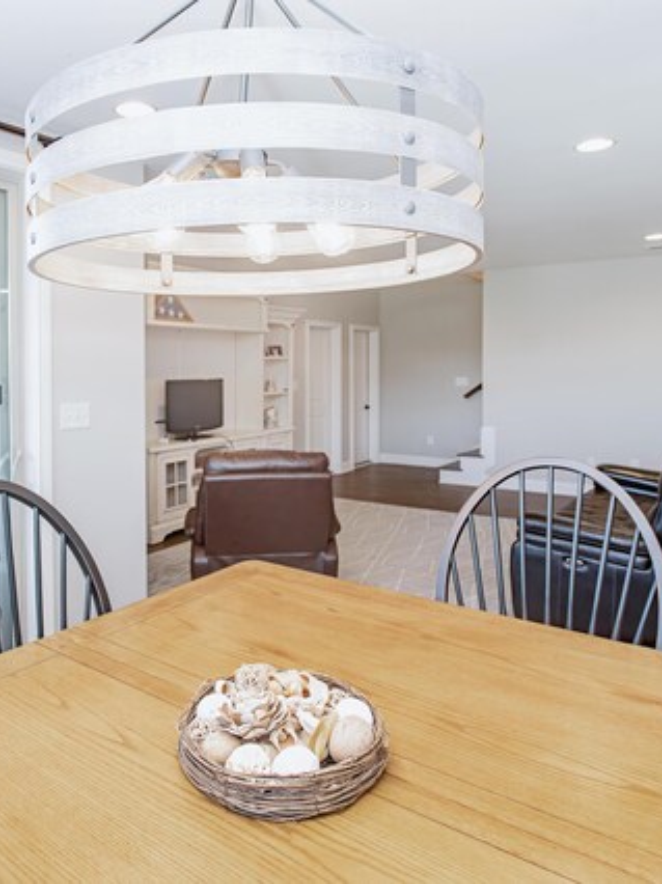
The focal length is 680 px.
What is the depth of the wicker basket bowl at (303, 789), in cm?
82.3
